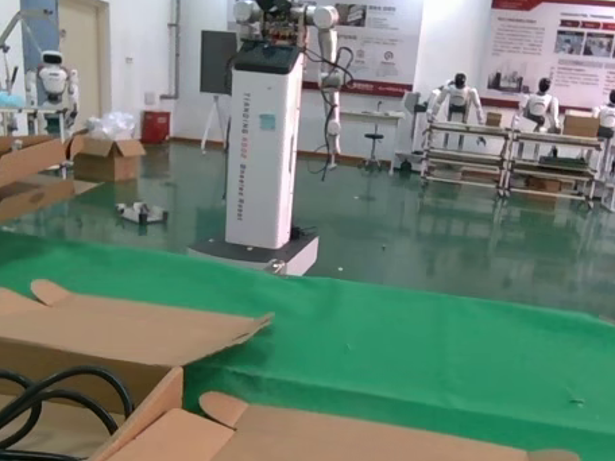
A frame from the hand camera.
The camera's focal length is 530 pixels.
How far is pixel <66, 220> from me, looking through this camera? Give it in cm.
396.8 cm.

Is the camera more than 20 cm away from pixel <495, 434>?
Yep.

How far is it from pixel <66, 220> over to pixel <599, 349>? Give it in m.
3.955 m.

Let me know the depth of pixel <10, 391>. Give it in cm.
46.6 cm.

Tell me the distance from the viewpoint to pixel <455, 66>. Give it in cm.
642.8 cm.

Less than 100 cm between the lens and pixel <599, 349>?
Yep.

